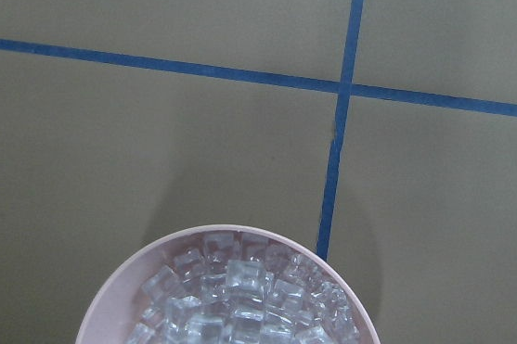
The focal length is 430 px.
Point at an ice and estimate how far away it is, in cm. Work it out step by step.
Position in the image: (162, 286)
Edge pixels: (152, 299), (177, 277)
Apparent size = √((177 − 152)² + (299 − 277)²) = 33 px
Physical size ≈ 2.5 cm
Distance from the camera = focal length × physical size ÷ apparent size = 430 × 2.5 ÷ 33 = 32.6 cm
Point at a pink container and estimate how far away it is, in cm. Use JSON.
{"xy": [111, 315], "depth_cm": 30.0}
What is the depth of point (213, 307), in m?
0.305
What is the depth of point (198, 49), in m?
0.385
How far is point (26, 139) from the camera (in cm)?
39.4
